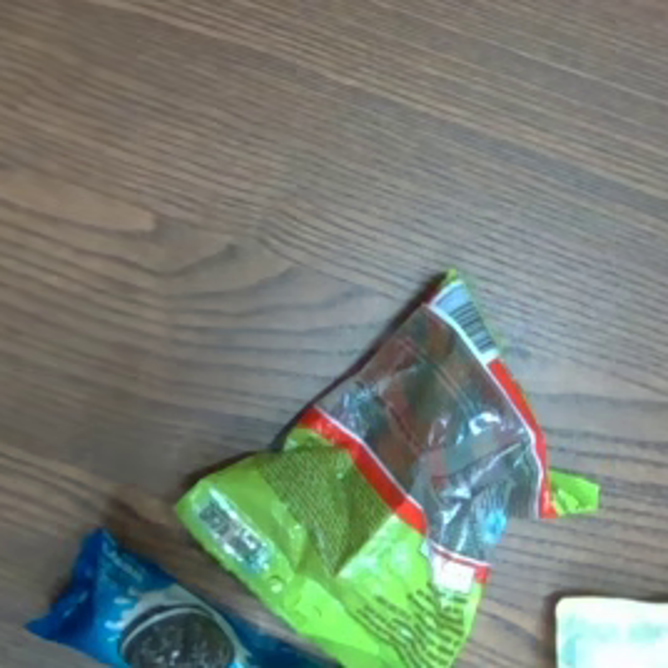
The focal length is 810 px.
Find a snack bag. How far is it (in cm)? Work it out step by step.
Position in the image: (355, 517)
Endpoints: (284, 616), (529, 412)
Apparent span = √((529 - 284)² + (616 - 412)²) = 319 px
Physical span ≈ 13.8 cm
Distance = focal length · physical span / apparent span = 810 · 13.8 / 319 = 35.0 cm
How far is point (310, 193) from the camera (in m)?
0.379
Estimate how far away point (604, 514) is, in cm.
38.7
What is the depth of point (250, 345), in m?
0.377
